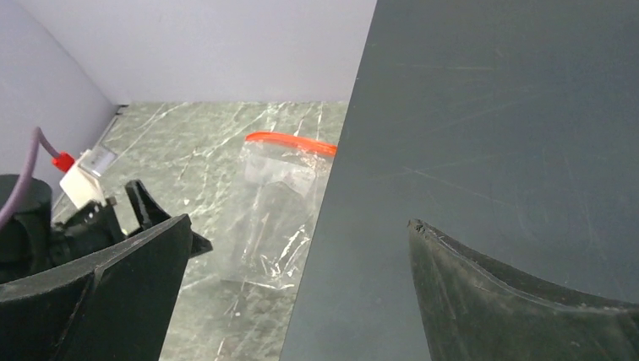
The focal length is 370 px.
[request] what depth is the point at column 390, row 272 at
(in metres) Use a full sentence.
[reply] The distance from the camera to the point at column 390, row 272 is 0.231 metres.
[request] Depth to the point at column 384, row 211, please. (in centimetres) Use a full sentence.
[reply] From the lens, the point at column 384, row 211 is about 25.7 centimetres away.
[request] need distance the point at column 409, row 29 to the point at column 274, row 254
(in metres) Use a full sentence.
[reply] The point at column 409, row 29 and the point at column 274, row 254 sit about 0.393 metres from each other.
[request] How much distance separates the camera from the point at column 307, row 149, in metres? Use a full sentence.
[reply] The depth of the point at column 307, row 149 is 0.701 metres.
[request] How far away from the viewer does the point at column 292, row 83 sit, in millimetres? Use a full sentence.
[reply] Seen from the camera, the point at column 292, row 83 lies at a depth of 756 millimetres.
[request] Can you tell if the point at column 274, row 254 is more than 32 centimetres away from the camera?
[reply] yep
